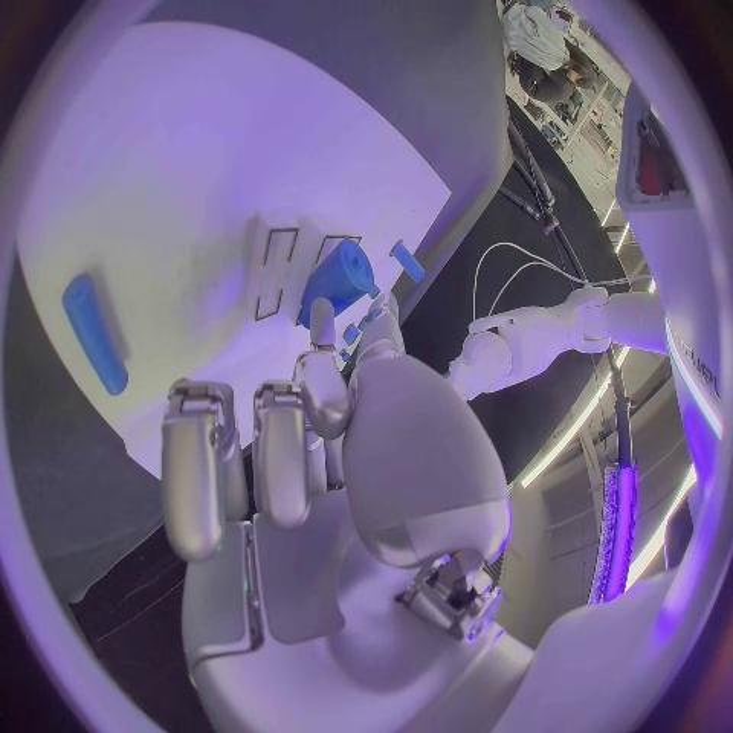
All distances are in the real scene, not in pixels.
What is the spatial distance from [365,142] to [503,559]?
214.3cm

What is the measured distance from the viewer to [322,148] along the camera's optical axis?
0.083 m

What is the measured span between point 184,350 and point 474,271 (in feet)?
2.426

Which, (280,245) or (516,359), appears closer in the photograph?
(280,245)

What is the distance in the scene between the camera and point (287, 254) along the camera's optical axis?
4.15 inches

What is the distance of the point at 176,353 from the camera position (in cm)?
9.6

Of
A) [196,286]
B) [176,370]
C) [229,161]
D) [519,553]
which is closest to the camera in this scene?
[229,161]

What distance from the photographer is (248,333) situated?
0.469 ft

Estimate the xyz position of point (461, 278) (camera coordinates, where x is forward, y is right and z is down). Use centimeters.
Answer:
(62.5, 34.9, -23.9)

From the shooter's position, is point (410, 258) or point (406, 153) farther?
point (410, 258)

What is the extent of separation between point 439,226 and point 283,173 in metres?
0.304

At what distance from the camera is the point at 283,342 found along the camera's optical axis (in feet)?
0.636

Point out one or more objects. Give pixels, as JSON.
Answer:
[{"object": "blue cylinder", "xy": [341, 280]}, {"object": "board", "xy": [184, 185]}, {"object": "long blue bar", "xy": [95, 332]}]

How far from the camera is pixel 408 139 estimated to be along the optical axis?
0.115 m

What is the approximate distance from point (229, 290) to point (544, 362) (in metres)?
0.471

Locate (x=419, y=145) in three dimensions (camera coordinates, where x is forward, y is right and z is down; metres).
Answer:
(0.126, 0.049, -0.144)

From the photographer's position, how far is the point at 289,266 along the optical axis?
0.370 feet

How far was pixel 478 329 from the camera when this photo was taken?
33.9 cm
